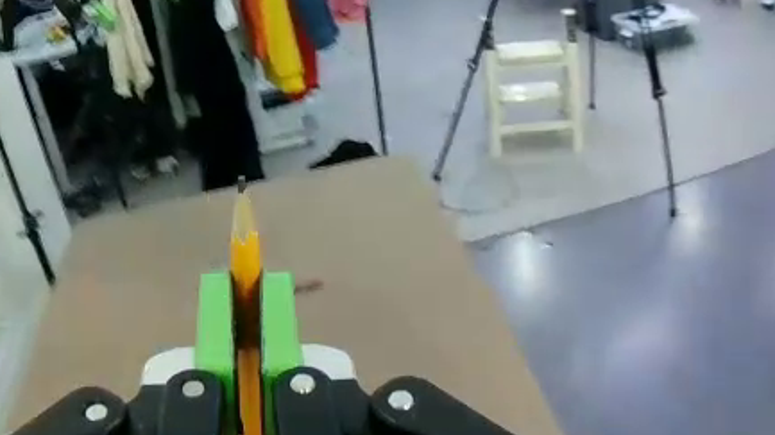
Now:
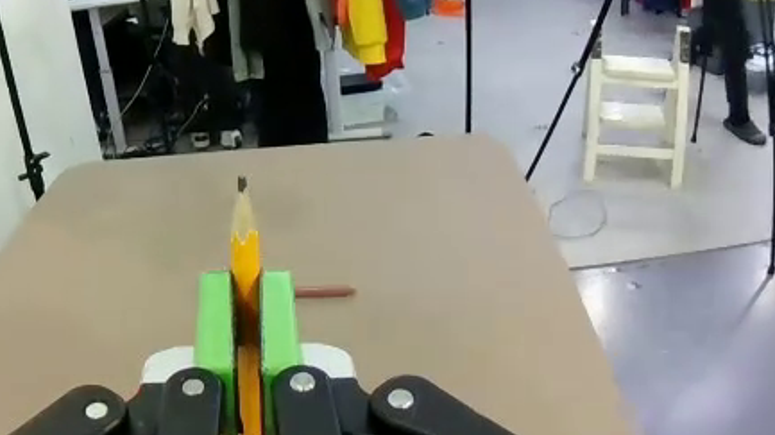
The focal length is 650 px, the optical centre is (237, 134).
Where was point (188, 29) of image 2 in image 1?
[128, 81]
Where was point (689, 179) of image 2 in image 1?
[591, 143]
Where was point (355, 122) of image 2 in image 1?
[279, 133]
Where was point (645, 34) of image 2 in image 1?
[537, 13]
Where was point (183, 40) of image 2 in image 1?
[124, 91]
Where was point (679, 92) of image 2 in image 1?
[569, 68]
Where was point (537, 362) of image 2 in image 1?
[447, 310]
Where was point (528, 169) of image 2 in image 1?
[442, 156]
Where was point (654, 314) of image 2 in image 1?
[570, 267]
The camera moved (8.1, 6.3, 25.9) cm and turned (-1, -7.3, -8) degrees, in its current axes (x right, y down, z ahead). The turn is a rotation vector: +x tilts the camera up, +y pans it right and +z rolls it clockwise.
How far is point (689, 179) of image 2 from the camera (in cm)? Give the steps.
In image 1: (591, 143)
Lens distortion: too large to triangulate
Estimated depth ≈ 219.1 cm
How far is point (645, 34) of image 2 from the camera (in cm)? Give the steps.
In image 1: (537, 13)
Lens distortion: too large to triangulate
Estimated depth ≈ 378.0 cm
